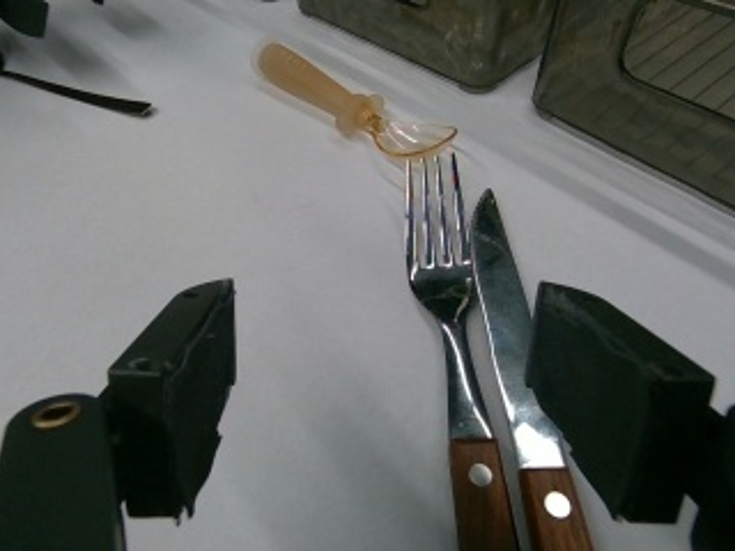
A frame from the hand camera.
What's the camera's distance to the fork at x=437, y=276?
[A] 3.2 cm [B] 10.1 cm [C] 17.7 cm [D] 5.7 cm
[C]

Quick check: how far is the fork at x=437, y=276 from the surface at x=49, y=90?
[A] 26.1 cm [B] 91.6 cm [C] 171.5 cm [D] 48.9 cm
[A]

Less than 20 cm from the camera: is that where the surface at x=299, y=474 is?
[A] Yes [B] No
[A]

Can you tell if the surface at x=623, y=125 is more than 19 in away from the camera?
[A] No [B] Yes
[A]

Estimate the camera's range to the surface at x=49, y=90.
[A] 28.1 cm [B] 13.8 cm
[A]

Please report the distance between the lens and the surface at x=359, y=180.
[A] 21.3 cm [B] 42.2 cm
[A]

